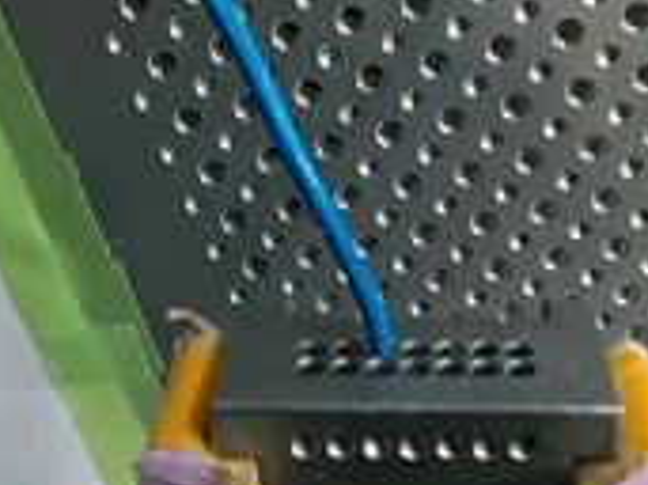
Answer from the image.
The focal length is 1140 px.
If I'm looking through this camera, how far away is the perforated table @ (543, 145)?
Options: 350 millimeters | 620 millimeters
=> 350 millimeters
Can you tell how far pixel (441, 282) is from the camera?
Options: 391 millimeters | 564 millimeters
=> 391 millimeters
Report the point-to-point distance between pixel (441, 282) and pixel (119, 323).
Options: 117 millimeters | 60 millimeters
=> 117 millimeters
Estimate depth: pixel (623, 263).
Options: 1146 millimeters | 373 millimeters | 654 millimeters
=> 373 millimeters
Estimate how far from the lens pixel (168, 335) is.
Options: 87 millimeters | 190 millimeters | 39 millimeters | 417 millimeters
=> 417 millimeters
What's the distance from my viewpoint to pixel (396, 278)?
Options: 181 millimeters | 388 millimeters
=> 388 millimeters
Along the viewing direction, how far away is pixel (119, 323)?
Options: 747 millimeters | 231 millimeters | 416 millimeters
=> 416 millimeters
